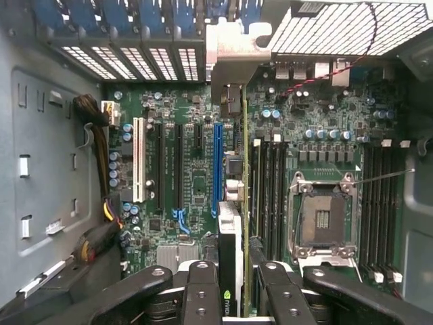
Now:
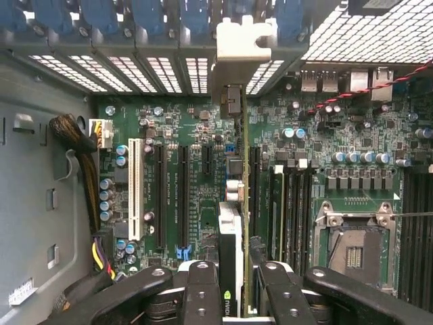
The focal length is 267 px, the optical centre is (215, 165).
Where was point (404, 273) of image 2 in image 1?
[364, 232]
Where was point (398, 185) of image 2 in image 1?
[359, 158]
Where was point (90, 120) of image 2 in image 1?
[102, 102]
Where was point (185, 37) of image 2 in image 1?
[177, 33]
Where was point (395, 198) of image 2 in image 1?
[357, 169]
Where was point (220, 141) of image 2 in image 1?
[210, 121]
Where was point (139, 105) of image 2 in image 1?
[142, 91]
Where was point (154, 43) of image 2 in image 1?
[155, 37]
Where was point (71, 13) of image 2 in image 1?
[95, 16]
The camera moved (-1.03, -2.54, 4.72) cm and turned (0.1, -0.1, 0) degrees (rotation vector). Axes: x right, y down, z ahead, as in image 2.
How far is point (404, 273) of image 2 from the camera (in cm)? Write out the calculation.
In image 1: (364, 232)
Lens distortion: small
Corrected for the turn = (364, 232) rotated by (-0.1, 0.1, 0) degrees = (365, 233)
Shift in y = 233 - 273 = -40 px
Pixels from centre = 233 - 165 = 68 px
Depth = (focal length × move down - pixels from centre × move ahead) / shift = (267 × (-2.54) - 68 × 4.72) / (-40) = (-678.18 - 320.96) / (-40) = -999.14 / (-40) = 25.0 cm
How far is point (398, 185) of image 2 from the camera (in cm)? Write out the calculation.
In image 1: (359, 158)
Lens distortion: small
Corrected for the turn = (359, 158) rotated by (-0.1, 0.1, 0) degrees = (360, 158)
Shift in x = 360 - 398 = -38 px
Pixels from centre = 360 - 215 = 145 px
Depth = (focal length × move right - pixels from centre × move ahead) / shift = (267 × (-1.03) - 145 × 4.72) / (-38) = (-275.01 - 684.4) / (-38) = -959.41 / (-38) = 25.2 cm
